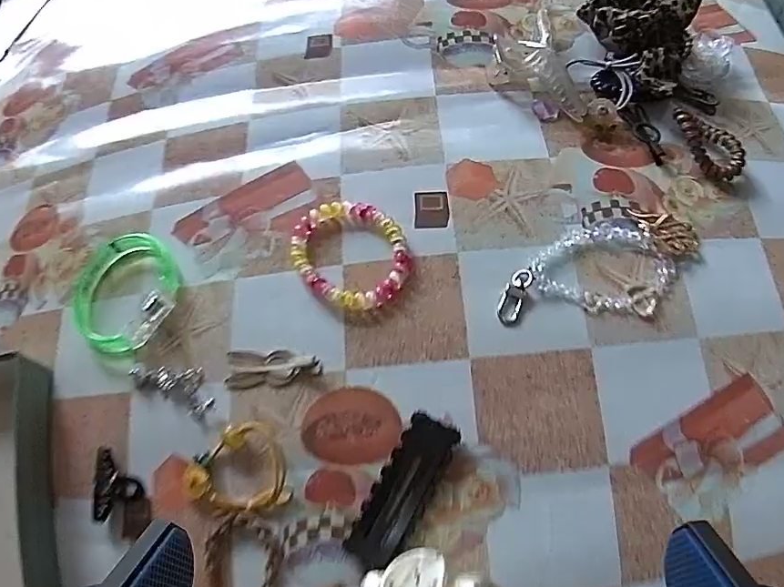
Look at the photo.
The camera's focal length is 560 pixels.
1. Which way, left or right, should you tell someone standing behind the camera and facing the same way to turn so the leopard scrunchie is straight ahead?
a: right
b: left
a
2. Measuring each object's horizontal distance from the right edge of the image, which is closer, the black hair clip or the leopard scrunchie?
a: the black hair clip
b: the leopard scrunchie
b
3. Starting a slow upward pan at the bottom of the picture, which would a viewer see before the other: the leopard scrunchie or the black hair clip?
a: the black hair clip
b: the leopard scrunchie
a
